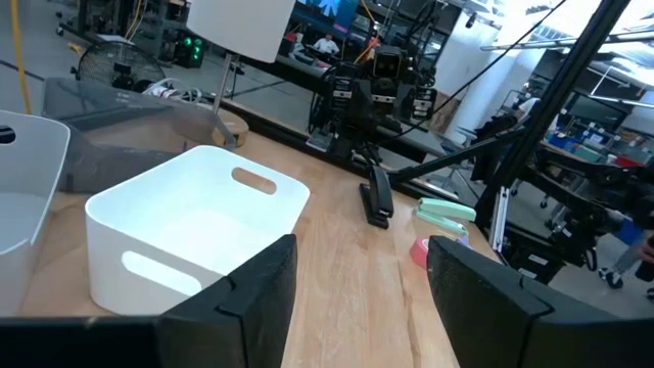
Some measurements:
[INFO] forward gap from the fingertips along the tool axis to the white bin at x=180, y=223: 23.4 cm
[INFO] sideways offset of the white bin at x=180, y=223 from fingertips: 17.7 cm to the left
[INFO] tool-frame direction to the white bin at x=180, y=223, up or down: down
